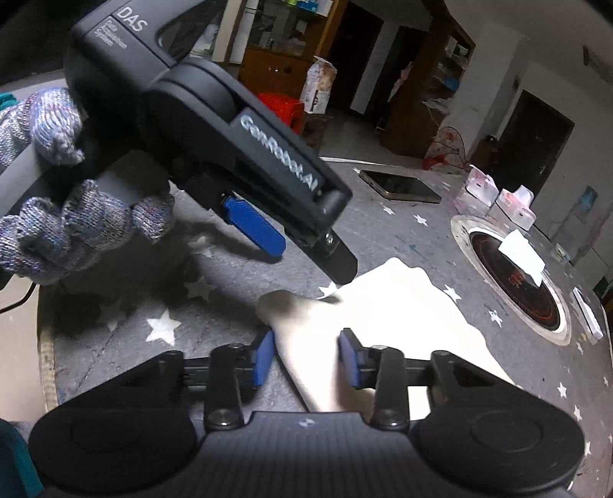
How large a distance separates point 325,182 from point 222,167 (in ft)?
0.131

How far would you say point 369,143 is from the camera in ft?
11.066

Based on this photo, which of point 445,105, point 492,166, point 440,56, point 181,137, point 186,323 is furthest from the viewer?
point 492,166

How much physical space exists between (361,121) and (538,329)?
15.287ft

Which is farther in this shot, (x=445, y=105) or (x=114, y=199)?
(x=445, y=105)

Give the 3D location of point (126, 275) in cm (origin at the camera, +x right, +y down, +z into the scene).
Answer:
(-12.4, 0.7, 16.8)

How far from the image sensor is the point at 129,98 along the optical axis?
77 mm

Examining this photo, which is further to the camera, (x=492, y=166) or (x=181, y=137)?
(x=492, y=166)

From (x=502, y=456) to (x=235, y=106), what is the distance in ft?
0.369

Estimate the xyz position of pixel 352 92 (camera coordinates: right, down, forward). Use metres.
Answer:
(0.770, -2.896, 4.092)

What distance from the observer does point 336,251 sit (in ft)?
0.437

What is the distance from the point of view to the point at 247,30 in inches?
51.63

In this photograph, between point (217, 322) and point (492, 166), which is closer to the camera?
point (217, 322)

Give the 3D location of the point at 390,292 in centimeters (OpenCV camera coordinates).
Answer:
(6.2, 2.0, 20.3)

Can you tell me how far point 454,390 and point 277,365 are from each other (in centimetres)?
11.5

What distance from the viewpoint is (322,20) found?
5.373 feet

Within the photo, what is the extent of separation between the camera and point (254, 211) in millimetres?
195

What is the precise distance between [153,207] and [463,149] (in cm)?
418.7

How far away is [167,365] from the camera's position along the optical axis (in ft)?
0.258

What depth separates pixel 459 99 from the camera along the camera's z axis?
3.079 metres

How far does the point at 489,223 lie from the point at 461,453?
62.1 centimetres

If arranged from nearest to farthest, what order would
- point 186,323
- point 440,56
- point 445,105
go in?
1. point 186,323
2. point 440,56
3. point 445,105

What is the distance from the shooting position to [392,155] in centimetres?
326.8
